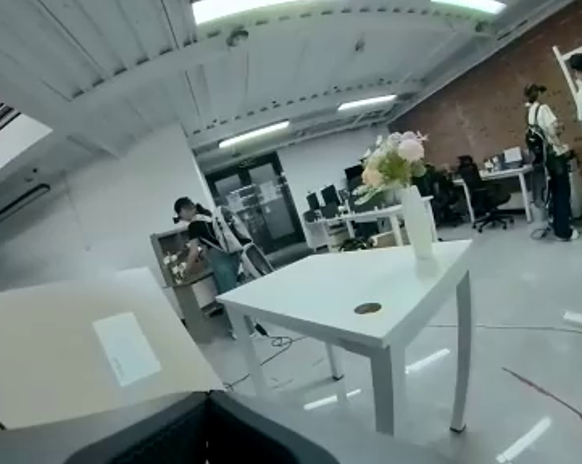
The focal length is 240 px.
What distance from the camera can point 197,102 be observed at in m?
3.101

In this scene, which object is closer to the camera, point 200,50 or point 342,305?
point 342,305

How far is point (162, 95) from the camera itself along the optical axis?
2.563 m

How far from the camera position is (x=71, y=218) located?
2.727m

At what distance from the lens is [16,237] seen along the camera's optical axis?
2.380 meters

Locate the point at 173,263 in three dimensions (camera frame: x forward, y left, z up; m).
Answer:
(2.320, 1.212, -0.308)

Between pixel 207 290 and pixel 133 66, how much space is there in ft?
8.486

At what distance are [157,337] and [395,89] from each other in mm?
6026

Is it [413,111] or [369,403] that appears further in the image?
[413,111]

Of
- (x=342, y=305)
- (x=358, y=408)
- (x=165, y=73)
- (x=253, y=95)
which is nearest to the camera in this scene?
(x=342, y=305)

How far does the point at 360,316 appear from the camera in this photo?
0.506 meters

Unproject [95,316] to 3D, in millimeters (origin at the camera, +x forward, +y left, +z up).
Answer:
(235, 249, -106)

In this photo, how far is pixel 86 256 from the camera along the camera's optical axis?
9.071 ft

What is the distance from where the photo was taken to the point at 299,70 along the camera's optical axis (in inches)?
132.77

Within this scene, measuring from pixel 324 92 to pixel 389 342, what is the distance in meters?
4.888

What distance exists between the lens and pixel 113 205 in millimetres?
2932

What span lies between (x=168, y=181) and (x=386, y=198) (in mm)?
2840

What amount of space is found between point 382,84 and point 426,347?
197.96 inches

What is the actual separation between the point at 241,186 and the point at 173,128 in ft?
6.953

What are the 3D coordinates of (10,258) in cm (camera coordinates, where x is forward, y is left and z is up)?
(230.9, 454.9, -22.7)

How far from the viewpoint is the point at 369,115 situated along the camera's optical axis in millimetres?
6003

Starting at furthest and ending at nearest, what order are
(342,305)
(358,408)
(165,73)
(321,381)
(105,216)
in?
(105,216) → (165,73) → (321,381) → (358,408) → (342,305)

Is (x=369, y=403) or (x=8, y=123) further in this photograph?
(x=8, y=123)
